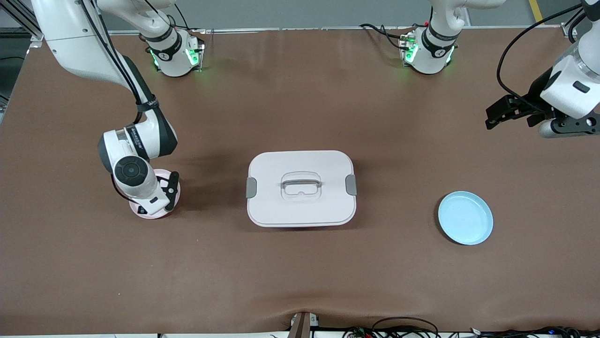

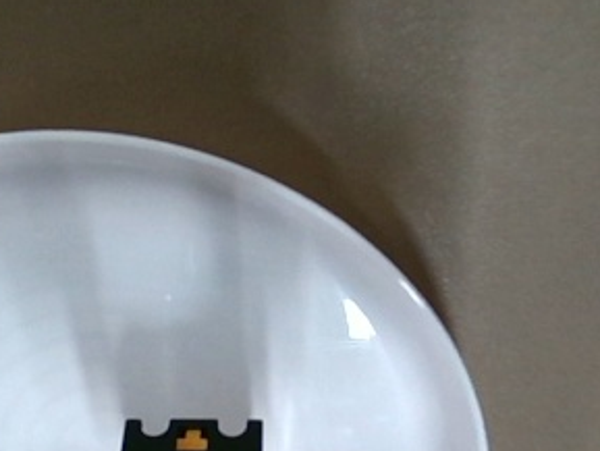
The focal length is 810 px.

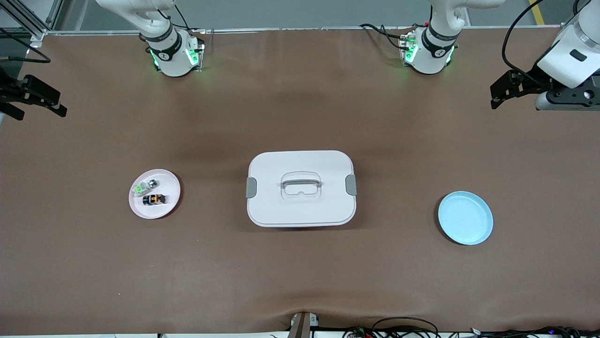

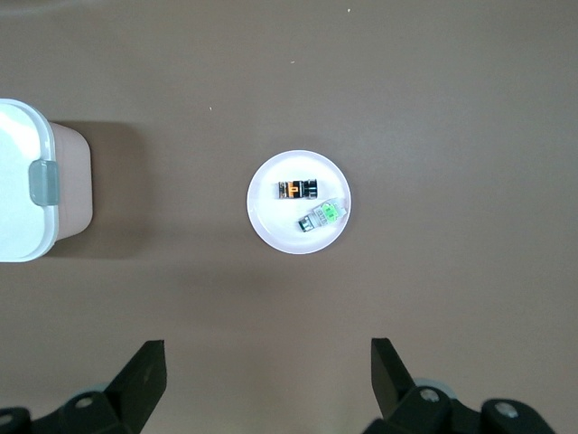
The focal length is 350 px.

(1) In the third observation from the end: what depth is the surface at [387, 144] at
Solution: about 17.0 cm
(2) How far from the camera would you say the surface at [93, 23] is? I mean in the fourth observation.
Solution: about 62.2 cm
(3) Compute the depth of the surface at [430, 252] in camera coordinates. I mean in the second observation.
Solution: about 18.0 cm
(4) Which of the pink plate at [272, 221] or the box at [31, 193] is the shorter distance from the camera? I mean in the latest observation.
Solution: the box
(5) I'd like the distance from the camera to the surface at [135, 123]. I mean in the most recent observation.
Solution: about 63.6 cm
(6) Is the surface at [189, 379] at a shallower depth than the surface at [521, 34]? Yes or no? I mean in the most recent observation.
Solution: no
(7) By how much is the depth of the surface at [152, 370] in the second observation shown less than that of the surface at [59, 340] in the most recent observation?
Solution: 51.0 cm
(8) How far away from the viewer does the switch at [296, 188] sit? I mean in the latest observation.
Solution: about 62.1 cm
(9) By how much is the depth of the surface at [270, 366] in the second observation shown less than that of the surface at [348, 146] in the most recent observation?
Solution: 43.8 cm
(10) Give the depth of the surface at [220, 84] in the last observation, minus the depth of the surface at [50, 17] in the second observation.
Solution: 46.2 cm
